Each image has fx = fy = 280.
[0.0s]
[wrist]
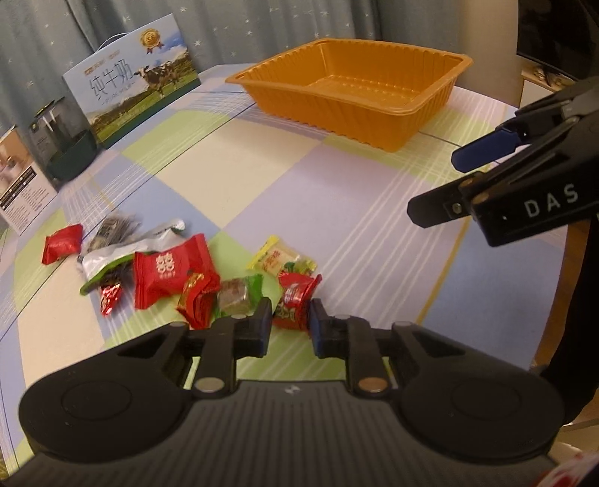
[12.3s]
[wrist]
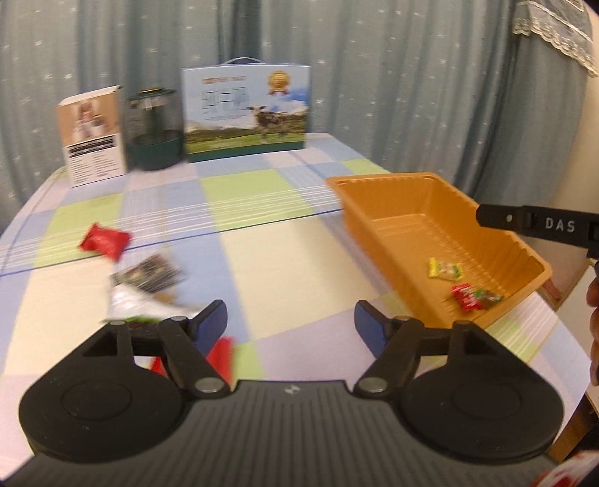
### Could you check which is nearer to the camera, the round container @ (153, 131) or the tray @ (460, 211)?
the tray

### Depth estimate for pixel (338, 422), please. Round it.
around 5 centimeters

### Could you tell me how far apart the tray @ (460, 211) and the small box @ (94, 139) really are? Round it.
around 68 centimeters

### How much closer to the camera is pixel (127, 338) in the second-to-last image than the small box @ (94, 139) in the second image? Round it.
25 centimeters

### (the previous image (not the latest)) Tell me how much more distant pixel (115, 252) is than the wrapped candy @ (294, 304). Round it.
around 6 centimeters

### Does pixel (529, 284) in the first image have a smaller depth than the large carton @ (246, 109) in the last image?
yes

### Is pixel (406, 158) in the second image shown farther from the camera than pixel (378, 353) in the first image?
yes

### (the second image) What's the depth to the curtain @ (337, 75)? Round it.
around 77 centimeters

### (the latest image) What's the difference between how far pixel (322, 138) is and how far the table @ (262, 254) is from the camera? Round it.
around 39 centimeters

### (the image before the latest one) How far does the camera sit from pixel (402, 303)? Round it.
around 16 centimeters

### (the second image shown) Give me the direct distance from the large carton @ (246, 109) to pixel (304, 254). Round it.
around 37 centimeters

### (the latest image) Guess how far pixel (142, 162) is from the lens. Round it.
around 51 centimeters

